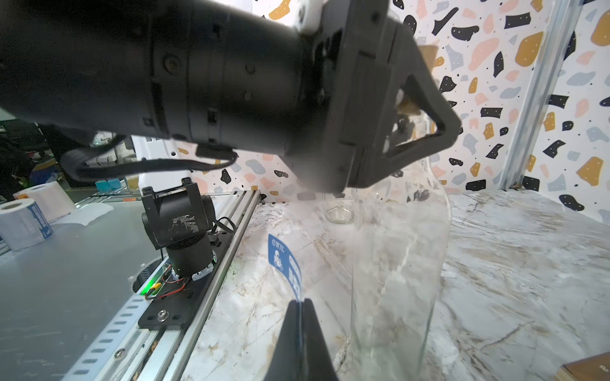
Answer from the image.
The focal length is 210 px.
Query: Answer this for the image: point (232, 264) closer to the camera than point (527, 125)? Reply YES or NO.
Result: YES
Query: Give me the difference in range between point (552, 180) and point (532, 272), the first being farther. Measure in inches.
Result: 7.6
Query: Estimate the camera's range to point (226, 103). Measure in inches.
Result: 3.2
